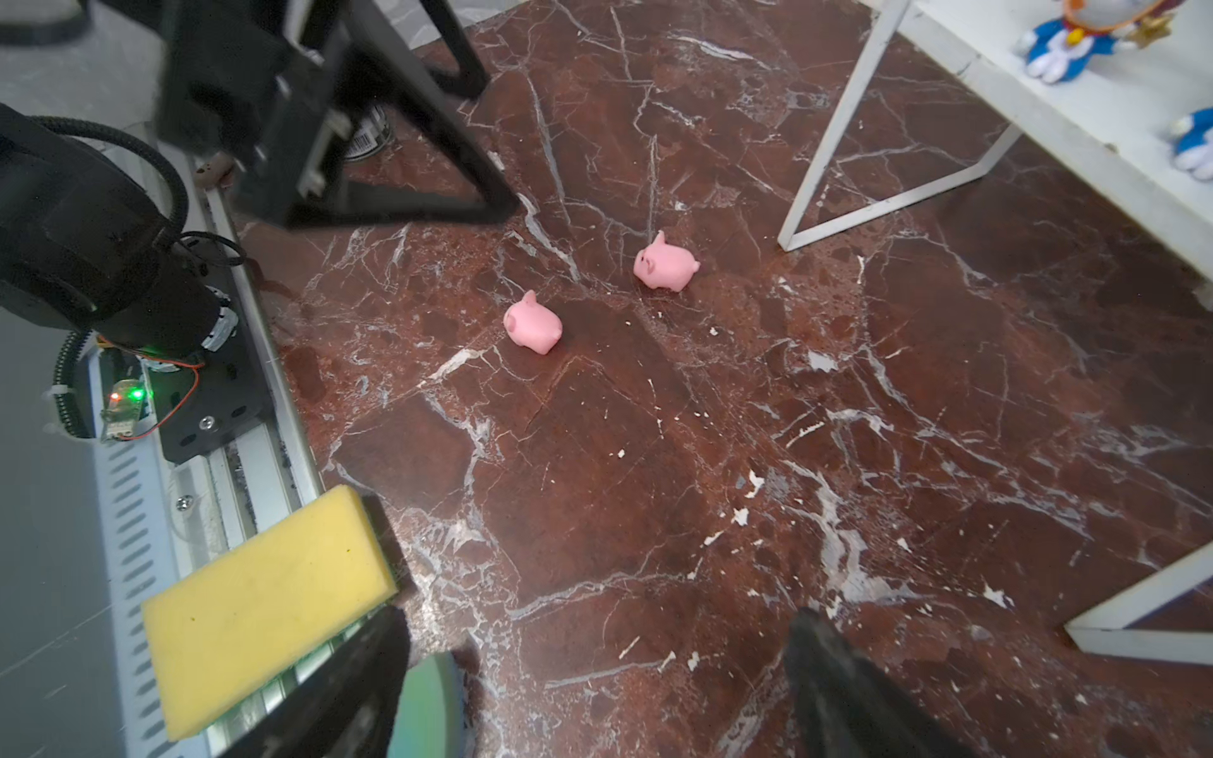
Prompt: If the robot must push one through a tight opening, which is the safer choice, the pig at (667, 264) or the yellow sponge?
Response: the pig

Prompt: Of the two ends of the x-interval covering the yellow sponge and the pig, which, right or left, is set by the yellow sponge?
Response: left

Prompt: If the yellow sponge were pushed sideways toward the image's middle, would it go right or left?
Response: right

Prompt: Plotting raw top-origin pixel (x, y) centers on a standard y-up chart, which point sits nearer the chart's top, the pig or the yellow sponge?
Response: the yellow sponge

